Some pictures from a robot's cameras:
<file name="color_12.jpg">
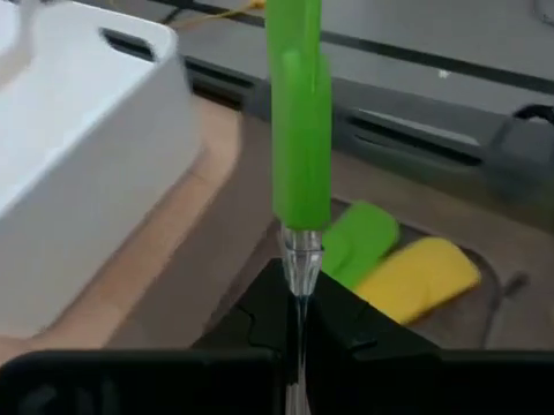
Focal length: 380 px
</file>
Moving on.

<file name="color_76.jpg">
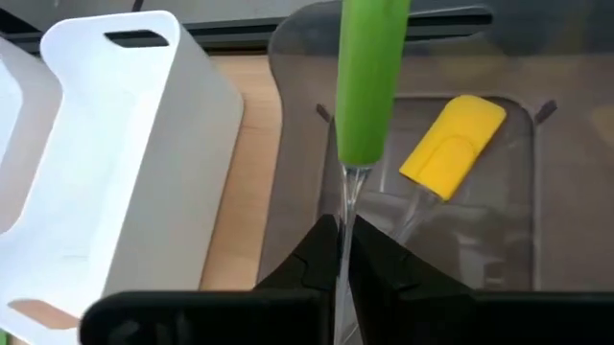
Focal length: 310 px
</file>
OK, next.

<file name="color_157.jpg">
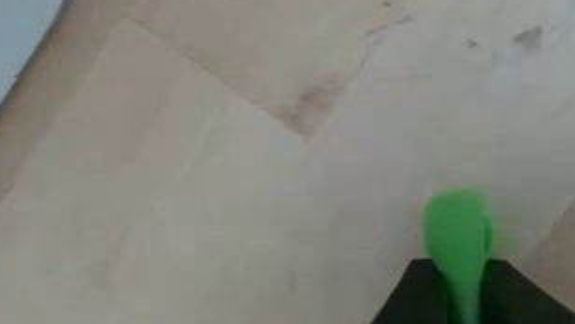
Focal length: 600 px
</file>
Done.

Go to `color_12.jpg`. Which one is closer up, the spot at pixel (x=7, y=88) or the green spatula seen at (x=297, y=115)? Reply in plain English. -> The green spatula seen at (x=297, y=115) is nearer the lens.
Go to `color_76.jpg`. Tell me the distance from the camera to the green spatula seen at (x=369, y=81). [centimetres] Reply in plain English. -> I'd say 6.7 centimetres.
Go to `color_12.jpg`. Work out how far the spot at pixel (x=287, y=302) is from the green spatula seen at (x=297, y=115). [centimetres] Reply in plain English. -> 3.9 centimetres
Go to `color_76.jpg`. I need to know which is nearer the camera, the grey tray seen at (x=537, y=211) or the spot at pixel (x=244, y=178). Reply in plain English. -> That would be the grey tray seen at (x=537, y=211).
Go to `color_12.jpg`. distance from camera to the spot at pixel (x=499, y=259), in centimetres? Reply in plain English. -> About 18.8 centimetres from the camera.
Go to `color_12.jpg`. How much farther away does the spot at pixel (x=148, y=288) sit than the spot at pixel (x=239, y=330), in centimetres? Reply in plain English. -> By about 15.0 centimetres.
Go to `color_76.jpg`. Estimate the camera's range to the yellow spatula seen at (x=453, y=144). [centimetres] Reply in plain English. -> Estimated at 18.3 centimetres.
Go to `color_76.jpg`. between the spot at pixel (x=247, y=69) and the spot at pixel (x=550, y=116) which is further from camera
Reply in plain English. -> The farther one is the spot at pixel (x=247, y=69).
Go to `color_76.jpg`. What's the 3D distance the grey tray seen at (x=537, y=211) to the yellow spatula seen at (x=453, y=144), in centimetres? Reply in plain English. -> Straight line: 5.5 centimetres.
